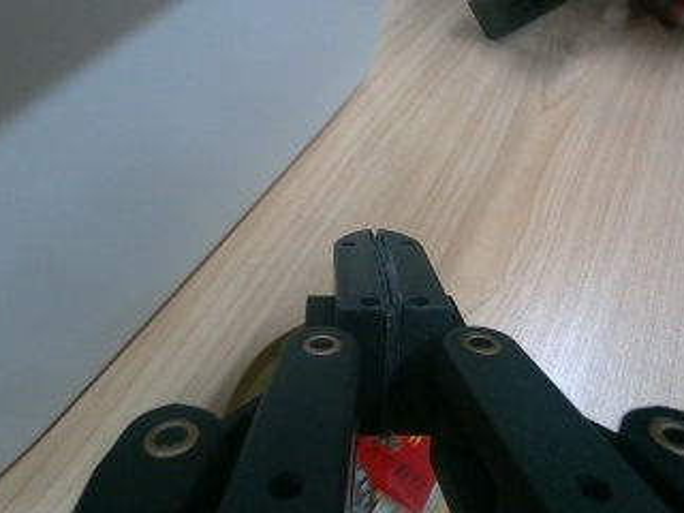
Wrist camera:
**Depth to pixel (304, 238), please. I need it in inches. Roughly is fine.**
Looks like 7 inches.

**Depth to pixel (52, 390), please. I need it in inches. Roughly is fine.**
Looks like 5 inches.

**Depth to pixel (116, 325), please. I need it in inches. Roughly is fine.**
Looks like 5 inches.

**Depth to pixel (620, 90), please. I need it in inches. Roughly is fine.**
Looks like 9 inches.

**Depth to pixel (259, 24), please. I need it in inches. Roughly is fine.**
Looks like 5 inches.

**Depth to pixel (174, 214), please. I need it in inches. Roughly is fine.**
Looks like 5 inches.

